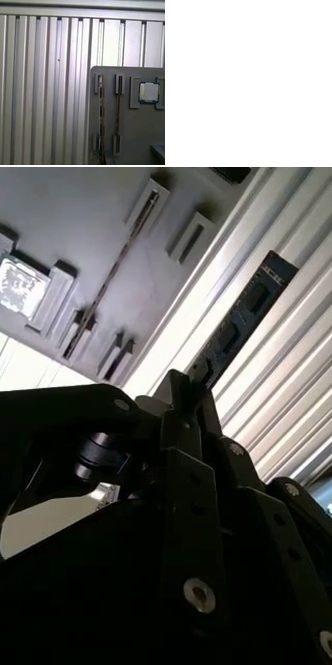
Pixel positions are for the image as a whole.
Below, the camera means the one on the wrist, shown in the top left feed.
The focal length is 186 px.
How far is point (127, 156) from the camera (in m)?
0.345
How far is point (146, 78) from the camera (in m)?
0.335
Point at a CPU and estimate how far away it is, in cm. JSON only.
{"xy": [148, 91], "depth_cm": 32.7}
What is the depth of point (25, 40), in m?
0.348
